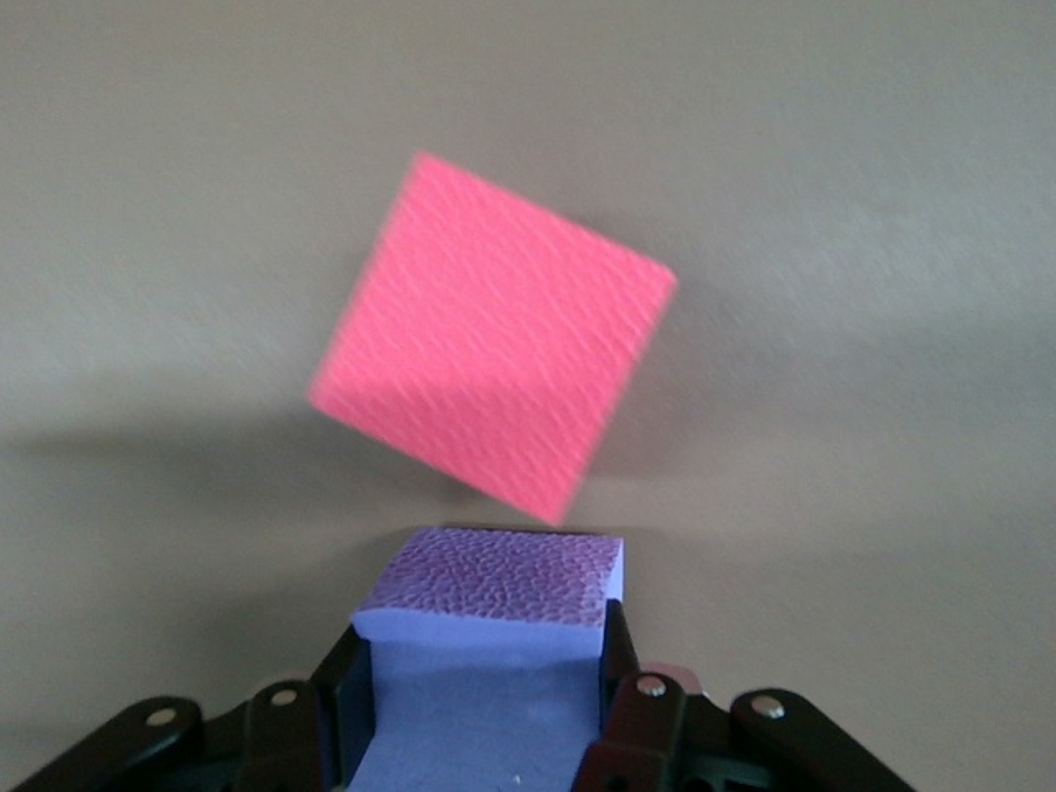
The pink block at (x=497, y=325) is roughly 6 centimeters across.
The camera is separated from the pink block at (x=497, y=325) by 14 centimeters.
